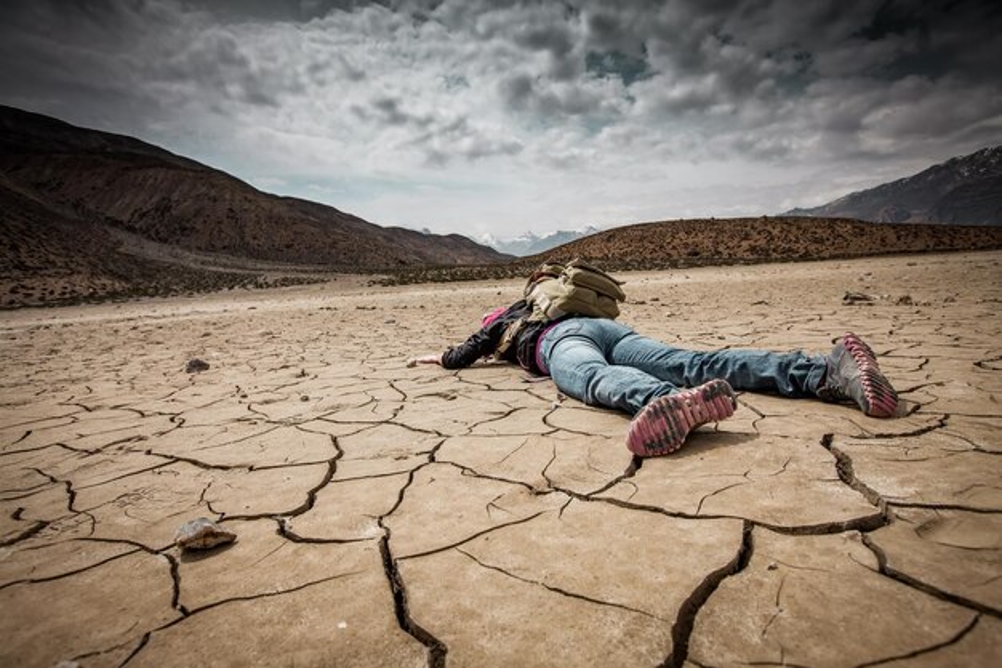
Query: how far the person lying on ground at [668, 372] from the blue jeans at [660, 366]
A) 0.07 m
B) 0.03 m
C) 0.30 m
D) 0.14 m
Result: B)
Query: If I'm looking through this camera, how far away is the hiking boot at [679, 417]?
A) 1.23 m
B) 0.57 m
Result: A)
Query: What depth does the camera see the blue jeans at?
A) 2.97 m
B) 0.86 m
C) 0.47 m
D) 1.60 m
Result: D)
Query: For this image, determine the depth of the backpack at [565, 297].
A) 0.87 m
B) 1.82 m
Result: B)
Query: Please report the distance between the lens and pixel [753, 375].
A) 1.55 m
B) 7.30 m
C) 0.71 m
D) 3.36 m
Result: A)
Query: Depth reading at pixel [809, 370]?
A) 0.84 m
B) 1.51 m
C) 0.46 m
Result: B)
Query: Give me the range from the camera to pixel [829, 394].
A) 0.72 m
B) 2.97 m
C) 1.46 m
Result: C)
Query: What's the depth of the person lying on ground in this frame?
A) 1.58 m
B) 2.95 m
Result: A)
